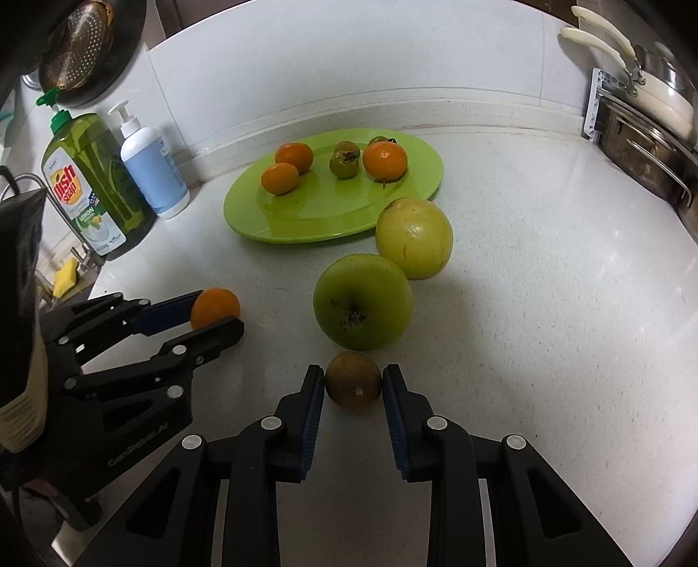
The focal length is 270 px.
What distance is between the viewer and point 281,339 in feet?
0.538

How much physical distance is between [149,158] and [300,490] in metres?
0.368

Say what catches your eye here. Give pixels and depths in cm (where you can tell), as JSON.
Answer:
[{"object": "green dish soap bottle", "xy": [87, 183]}, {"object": "yellow apple", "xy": [413, 238], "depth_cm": 14.3}, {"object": "small brown fruit", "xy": [354, 386], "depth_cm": 11.5}, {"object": "green apple", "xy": [362, 301], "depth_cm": 12.2}]

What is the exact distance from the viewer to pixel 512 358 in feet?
0.433

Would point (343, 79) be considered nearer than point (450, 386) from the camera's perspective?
No

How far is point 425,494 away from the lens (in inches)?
3.97

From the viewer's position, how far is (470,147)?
282mm

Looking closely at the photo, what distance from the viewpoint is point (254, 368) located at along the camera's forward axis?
0.508ft

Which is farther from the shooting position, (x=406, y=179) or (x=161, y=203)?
(x=161, y=203)

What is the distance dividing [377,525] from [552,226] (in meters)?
0.257

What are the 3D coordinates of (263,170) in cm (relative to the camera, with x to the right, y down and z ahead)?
(-10.5, -15.3, 27.8)

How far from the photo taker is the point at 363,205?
0.221m

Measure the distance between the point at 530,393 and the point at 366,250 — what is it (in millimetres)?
146

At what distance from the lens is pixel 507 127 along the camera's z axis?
32.5cm

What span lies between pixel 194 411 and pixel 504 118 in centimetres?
53.9

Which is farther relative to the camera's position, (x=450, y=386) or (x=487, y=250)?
(x=487, y=250)

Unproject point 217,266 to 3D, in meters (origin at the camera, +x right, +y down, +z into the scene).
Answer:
(-0.119, -0.030, 0.217)

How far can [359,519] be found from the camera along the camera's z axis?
98 mm
